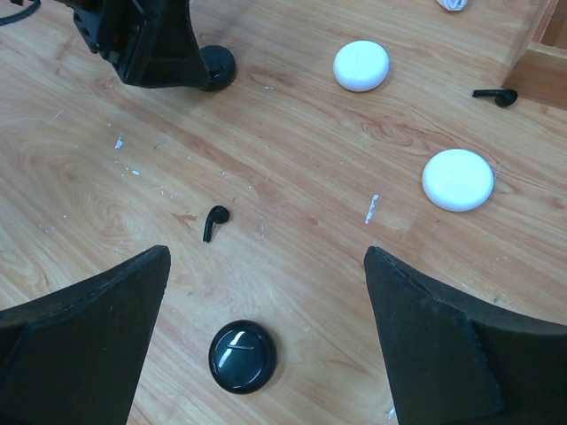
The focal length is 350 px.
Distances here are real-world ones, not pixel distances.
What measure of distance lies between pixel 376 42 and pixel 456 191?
0.172 m

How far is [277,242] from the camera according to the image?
281mm

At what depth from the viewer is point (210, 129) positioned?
0.331 meters

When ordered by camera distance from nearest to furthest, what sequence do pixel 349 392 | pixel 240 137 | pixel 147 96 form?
pixel 349 392, pixel 240 137, pixel 147 96

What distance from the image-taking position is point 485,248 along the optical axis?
0.253 m

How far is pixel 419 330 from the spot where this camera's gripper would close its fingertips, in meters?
0.072

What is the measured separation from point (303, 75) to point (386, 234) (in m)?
0.174

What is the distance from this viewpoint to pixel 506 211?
0.850 feet

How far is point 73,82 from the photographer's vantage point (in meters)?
0.385

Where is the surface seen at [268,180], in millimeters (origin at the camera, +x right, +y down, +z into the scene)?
(-11, -26, 302)

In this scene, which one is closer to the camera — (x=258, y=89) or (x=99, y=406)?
(x=99, y=406)

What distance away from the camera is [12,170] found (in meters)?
0.356

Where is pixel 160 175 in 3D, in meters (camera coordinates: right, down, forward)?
(-0.113, -0.032, 0.322)

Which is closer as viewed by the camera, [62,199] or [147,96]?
[62,199]

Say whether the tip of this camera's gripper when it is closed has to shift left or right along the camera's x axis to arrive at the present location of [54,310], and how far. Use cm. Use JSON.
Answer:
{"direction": "left", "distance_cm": 4.6}

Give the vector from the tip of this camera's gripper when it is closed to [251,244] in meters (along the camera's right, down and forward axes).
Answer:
(-0.018, 0.009, 0.135)

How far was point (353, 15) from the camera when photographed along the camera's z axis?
0.349 meters

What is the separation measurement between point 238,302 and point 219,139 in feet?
0.497

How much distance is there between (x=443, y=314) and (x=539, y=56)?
0.874 feet

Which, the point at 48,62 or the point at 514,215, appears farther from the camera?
the point at 48,62

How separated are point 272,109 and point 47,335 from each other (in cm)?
28.5

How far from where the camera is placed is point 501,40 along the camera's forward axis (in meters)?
0.310

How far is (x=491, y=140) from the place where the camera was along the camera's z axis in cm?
28.0

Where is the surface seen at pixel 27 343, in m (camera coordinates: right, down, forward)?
(-0.050, 0.026, 0.067)

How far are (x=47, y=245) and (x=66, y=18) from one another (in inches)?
11.72

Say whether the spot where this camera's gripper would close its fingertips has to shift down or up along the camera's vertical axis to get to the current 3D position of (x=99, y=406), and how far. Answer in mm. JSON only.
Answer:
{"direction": "down", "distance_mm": 35}

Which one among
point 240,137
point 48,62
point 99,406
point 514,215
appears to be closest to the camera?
point 99,406
